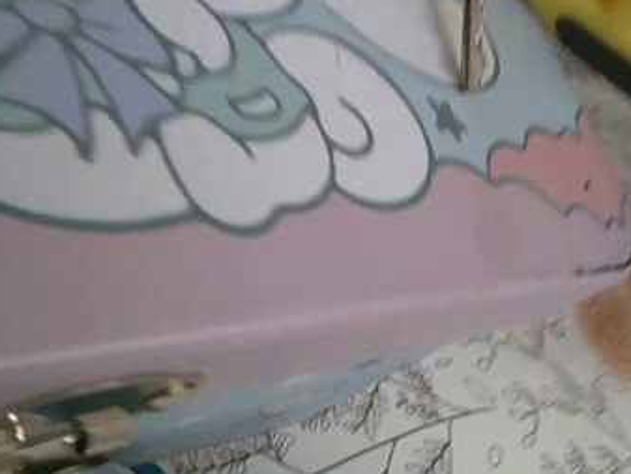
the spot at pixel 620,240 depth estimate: 10.2 centimetres
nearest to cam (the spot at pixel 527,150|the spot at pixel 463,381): the spot at pixel 527,150
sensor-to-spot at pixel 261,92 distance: 6.9 centimetres
